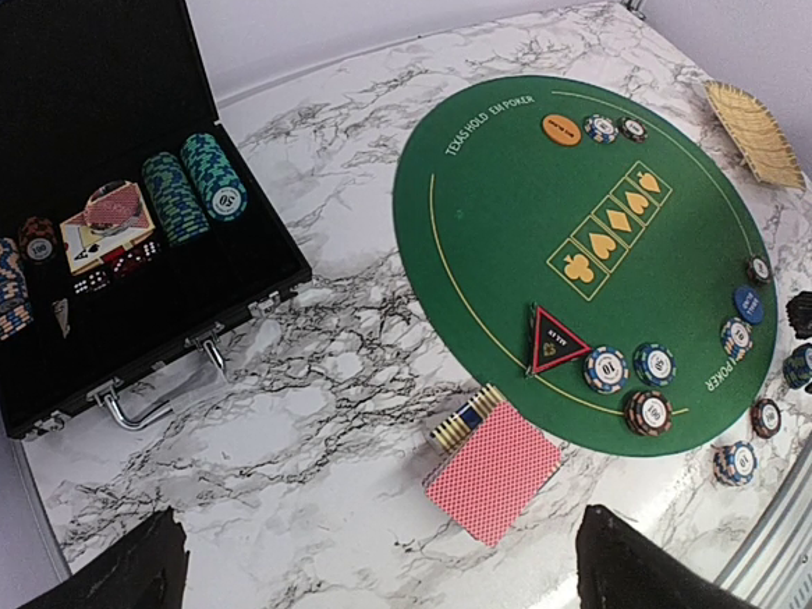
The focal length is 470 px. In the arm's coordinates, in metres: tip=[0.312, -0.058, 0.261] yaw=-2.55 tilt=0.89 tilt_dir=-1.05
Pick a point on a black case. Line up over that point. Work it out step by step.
Black case: at (74, 80)
Spot straight below the gripper: (357, 521)
Error right in the picture ≈ -0.256 m
Error up in the picture ≈ 0.330 m
Picture right, in the arm's axes = (cos(yaw), sin(yaw)) = (cos(-2.55), sin(-2.55)) = (-0.830, -0.558)
Picture up, in the arm's axes = (-sin(yaw), cos(yaw)) = (0.558, -0.830)
Move = error right * picture right + error up * picture up = -0.256 * (-0.830, -0.558) + 0.330 * (0.558, -0.830) = (0.397, -0.131) m
Goal = tip + move = (0.312, -0.058) + (0.397, -0.131) = (0.709, -0.189) m
Distance to move = sqrt(0.397^2 + (-0.131)^2) = 0.418 m
Lined up to begin with (within 0.02 m)? 0.418 >= 0.02, so no
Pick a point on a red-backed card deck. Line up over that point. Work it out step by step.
Red-backed card deck: at (485, 484)
Spot straight below the gripper: (357, 521)
Error right in the picture ≈ 0.089 m
Error up in the picture ≈ 0.023 m
Picture right, in the arm's axes = (cos(yaw), sin(yaw)) = (cos(-2.55), sin(-2.55)) = (-0.830, -0.558)
Picture up, in the arm's axes = (-sin(yaw), cos(yaw)) = (0.558, -0.830)
Move = error right * picture right + error up * picture up = 0.089 * (-0.830, -0.558) + 0.023 * (0.558, -0.830) = (-0.061, -0.069) m
Goal = tip + move = (0.312, -0.058) + (-0.061, -0.069) = (0.251, -0.127) m
Distance to move = sqrt((-0.061)^2 + (-0.069)^2) = 0.092 m
Lined up to begin with (within 0.02 m)? 0.092 >= 0.02, so no
